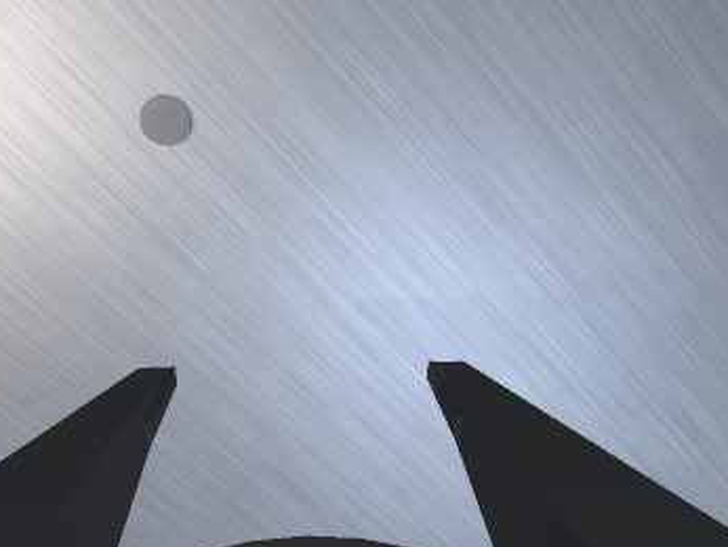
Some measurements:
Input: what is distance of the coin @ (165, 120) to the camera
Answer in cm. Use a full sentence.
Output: The range from the camera to the coin @ (165, 120) is 20.6 cm.
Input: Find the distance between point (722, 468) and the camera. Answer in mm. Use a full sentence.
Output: Seen from the camera, point (722, 468) lies at a depth of 302 mm.
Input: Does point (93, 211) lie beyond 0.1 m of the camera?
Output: yes
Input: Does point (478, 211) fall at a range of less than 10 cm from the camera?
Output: no
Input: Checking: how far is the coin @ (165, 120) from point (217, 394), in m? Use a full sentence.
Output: The real-world distance between the coin @ (165, 120) and point (217, 394) is approximately 0.125 m.
